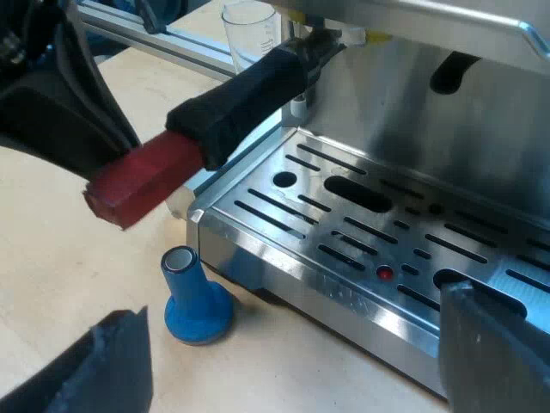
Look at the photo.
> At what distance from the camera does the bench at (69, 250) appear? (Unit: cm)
46
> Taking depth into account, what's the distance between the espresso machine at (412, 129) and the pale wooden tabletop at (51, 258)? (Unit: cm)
32
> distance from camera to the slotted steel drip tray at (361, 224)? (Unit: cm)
37
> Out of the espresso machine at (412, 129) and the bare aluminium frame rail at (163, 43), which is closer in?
espresso machine
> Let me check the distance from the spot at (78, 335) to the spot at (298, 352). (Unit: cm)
17
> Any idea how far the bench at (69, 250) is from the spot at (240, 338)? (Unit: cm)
18
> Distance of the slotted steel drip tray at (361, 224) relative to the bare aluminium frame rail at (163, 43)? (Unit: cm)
42
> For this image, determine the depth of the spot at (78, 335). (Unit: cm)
40
